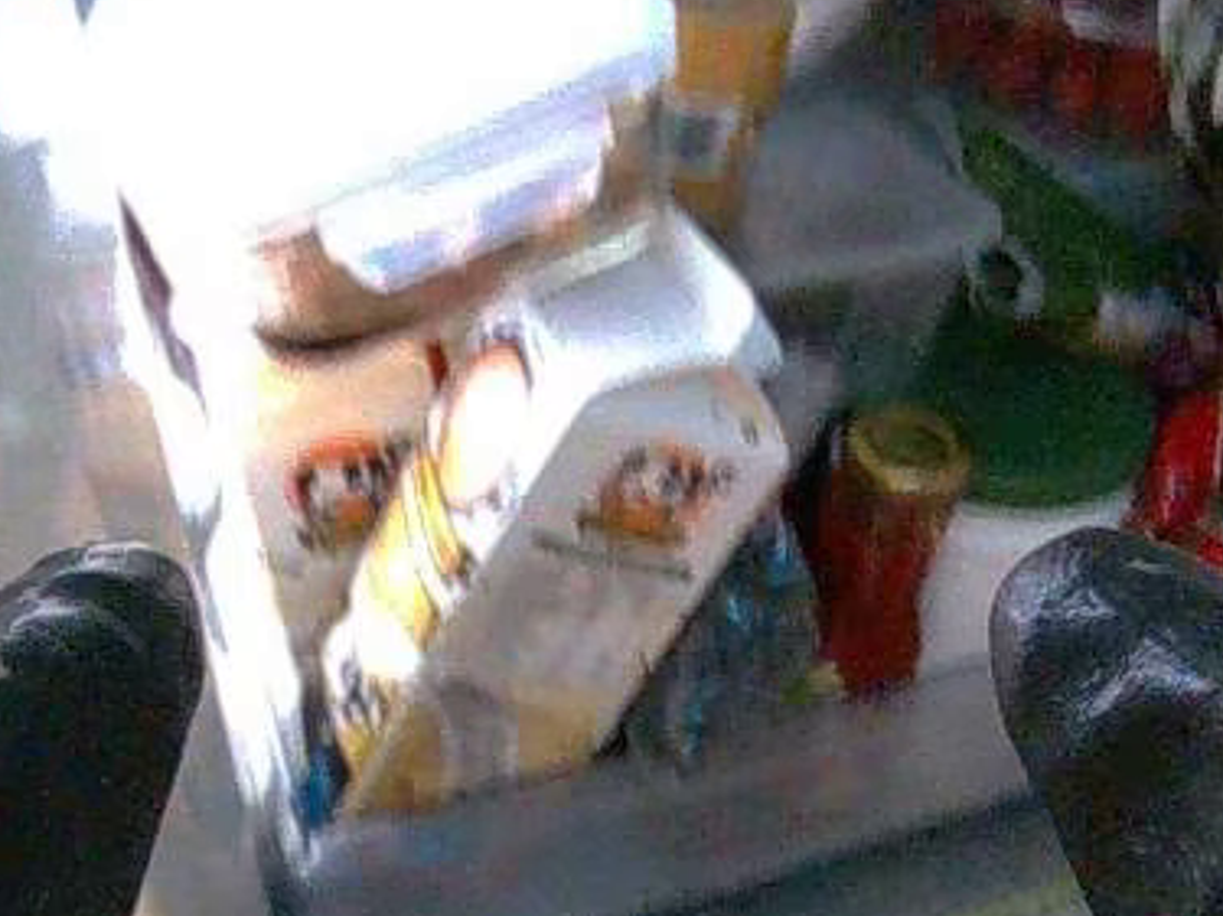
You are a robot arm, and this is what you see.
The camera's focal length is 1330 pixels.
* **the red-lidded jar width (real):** 35 millimeters.
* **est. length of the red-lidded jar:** 93 millimeters.
